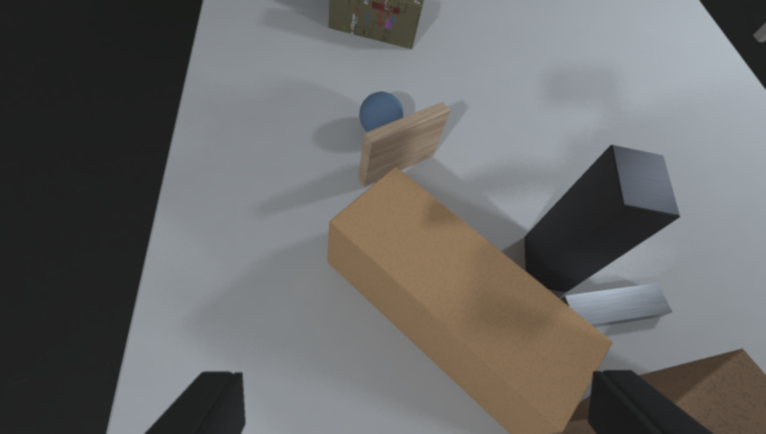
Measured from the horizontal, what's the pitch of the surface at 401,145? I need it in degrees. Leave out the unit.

90

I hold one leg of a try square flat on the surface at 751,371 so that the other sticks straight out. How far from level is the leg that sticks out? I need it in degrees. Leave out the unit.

90

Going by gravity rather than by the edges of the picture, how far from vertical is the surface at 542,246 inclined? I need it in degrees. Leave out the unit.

0

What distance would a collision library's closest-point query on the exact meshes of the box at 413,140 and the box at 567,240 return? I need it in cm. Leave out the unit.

11.6

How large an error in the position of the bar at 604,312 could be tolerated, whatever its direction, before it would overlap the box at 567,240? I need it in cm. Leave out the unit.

0.6

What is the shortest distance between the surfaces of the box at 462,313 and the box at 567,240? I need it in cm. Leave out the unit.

3.6

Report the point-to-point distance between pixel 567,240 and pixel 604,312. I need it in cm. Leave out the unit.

8.6

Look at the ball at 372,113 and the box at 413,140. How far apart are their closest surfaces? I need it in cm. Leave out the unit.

2.1

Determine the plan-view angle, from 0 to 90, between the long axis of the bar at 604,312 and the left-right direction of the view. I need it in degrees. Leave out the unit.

10

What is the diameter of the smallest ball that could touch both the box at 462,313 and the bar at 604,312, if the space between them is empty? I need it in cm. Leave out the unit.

2.8

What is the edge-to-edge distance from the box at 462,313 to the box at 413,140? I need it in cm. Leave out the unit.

3.0

